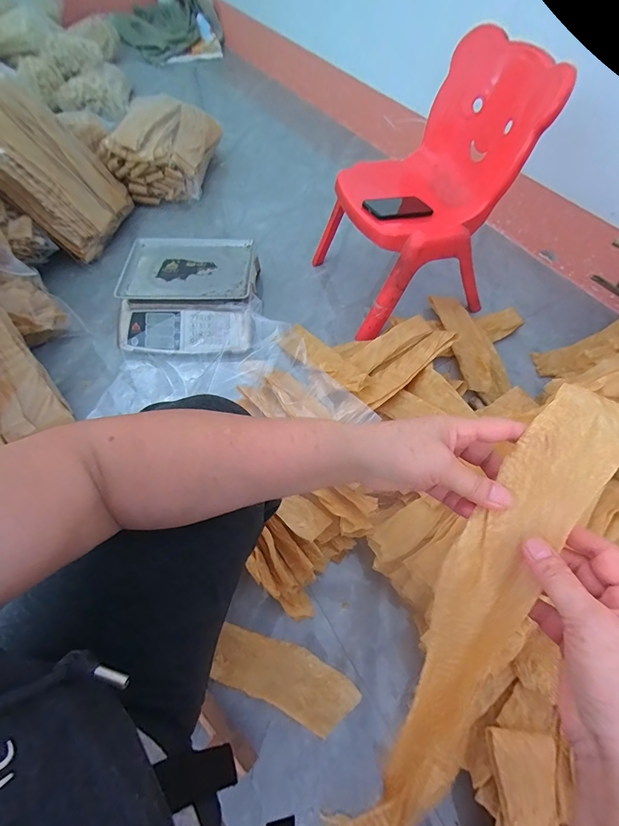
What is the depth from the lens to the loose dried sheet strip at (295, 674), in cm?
61.0
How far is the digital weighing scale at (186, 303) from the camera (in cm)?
99.8
